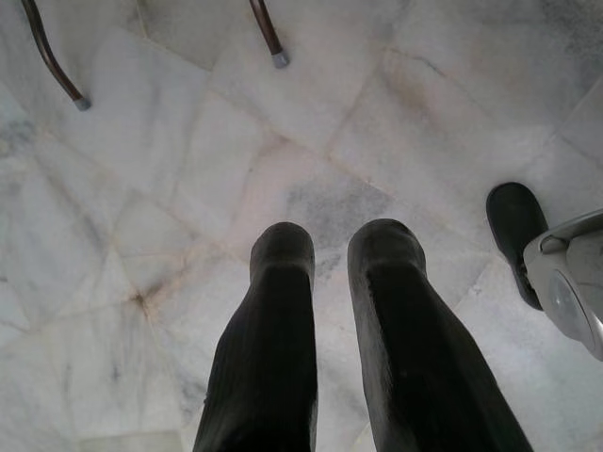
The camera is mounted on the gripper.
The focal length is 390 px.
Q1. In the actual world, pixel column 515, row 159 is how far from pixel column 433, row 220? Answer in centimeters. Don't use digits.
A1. Fourteen centimetres

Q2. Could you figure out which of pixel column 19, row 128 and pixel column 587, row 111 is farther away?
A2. Pixel column 19, row 128

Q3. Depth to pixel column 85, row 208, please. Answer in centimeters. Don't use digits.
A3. Eighty-four centimetres

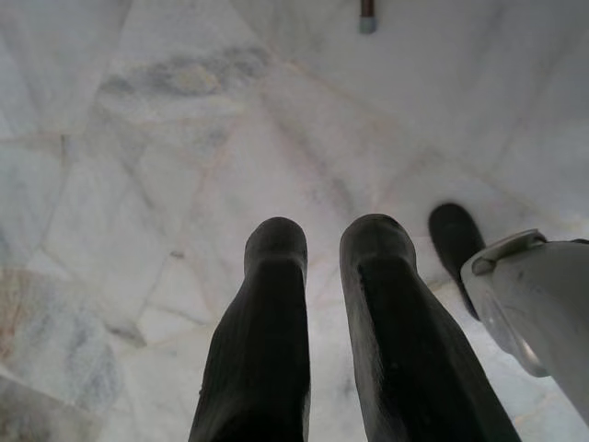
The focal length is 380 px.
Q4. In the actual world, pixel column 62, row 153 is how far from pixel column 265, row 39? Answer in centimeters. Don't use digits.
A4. Fifty-two centimetres

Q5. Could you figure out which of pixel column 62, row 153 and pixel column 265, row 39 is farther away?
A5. Pixel column 62, row 153

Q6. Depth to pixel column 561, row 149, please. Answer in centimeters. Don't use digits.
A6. Fifty-two centimetres

